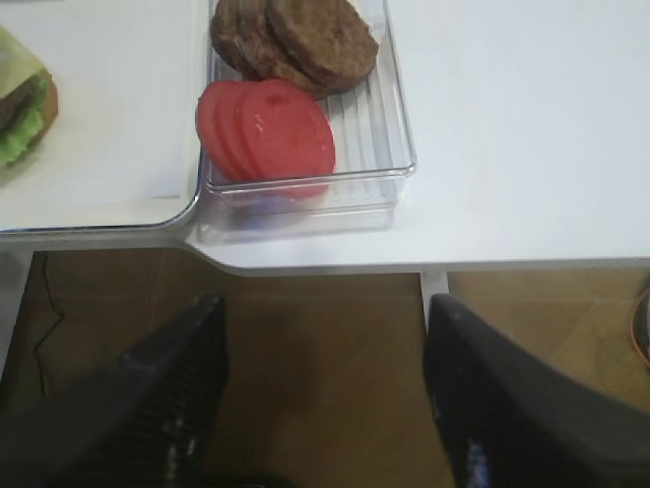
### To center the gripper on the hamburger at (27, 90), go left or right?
left

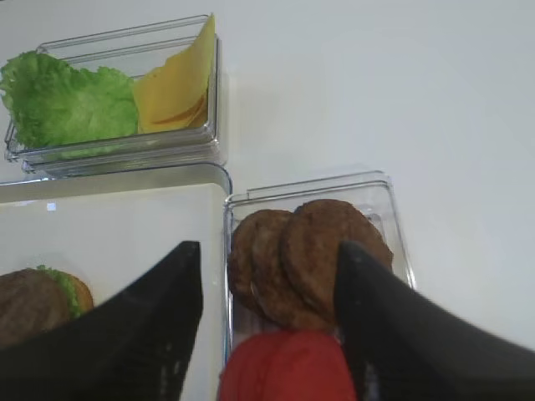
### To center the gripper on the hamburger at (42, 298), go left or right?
left

